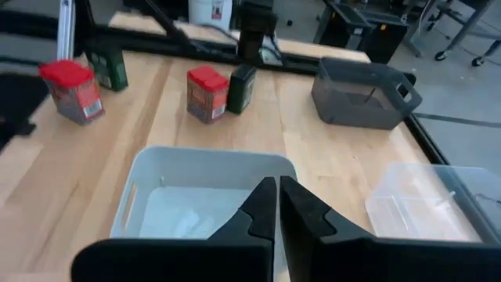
Q: I'm trying to figure out the layout here. Is the red boxy spice at (x=207, y=83) on the left or the right of the lid at (x=63, y=71) in the photo?
A: right
Q: Does a forward translation of 400 millimeters leave the gripper's fingertips short of the point level with the lid at (x=63, y=71)?
A: no
